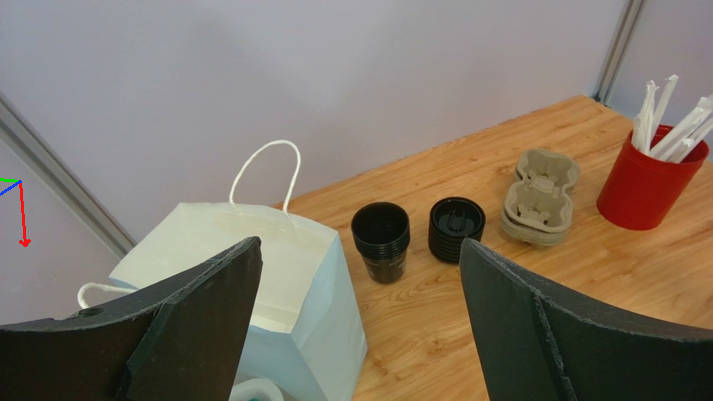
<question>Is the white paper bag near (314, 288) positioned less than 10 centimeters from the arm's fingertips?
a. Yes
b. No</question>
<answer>b</answer>
